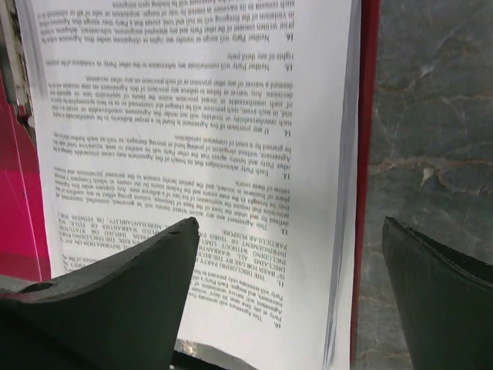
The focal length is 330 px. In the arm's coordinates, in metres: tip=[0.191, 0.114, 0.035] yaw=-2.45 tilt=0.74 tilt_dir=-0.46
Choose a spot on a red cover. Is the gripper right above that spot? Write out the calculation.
Red cover: pixel (6, 239)
Where the gripper would land: (303, 211)
Offset right in the image: about -0.259 m
Offset up in the image: about -0.053 m
Image right, in the arm's axes = (cos(yaw), sin(yaw)) = (cos(-2.45), sin(-2.45)) = (-0.770, -0.638)
Image up, in the arm's axes = (-sin(yaw), cos(yaw)) = (0.638, -0.770)
Move = offset right * image right + offset up * image up = -0.259 * (-0.770, -0.638) + (-0.053) * (0.638, -0.770) = (0.166, 0.206) m
New position = tip + move = (0.191, 0.114) + (0.166, 0.206) = (0.357, 0.320) m
Distance to move = sqrt(0.166^2 + 0.206^2) = 0.265 m
Lined up (within 0.02 m)? 0.265 >= 0.02, so no
